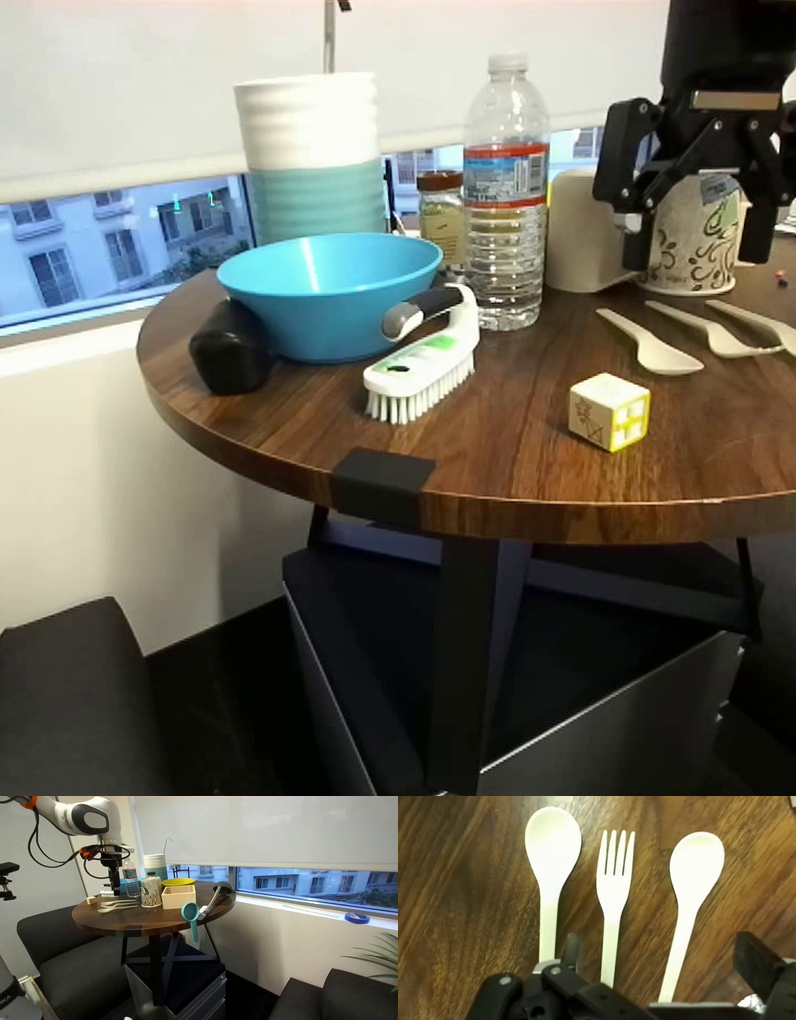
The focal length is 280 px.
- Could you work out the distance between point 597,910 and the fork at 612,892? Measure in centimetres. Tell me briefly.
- 1.8cm or so.
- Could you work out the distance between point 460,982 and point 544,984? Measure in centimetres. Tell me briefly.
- 14.0cm or so.
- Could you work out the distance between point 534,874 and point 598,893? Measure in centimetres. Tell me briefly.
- 4.8cm or so.
